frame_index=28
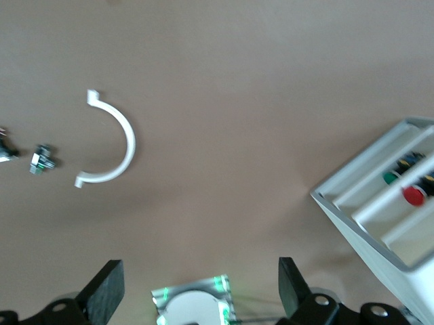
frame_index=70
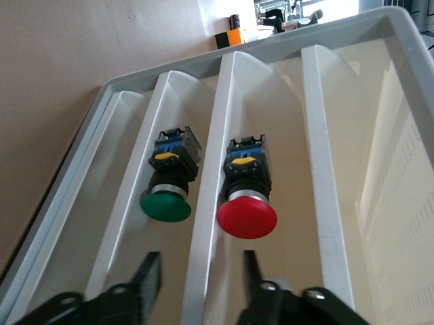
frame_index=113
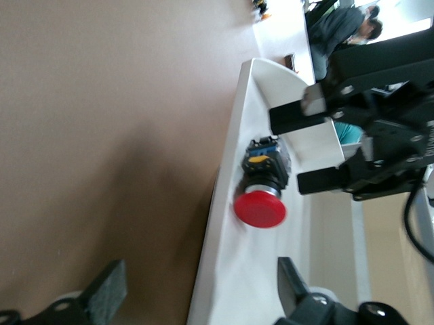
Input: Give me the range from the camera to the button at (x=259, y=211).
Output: About 7.9 inches from the camera.
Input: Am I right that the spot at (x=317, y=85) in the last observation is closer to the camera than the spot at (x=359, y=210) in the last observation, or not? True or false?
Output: True.
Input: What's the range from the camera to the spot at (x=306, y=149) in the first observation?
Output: The depth is 23.1 inches.
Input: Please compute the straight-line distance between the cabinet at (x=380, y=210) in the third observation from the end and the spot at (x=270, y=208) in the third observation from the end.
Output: It comes to 9.0 inches.
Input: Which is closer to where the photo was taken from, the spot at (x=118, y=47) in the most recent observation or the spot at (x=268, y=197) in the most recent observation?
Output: The spot at (x=268, y=197) in the most recent observation is closer to the camera.
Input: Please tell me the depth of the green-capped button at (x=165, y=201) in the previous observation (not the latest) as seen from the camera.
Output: About 7.7 inches from the camera.
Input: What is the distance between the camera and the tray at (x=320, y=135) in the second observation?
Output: Roughly 6.8 inches.
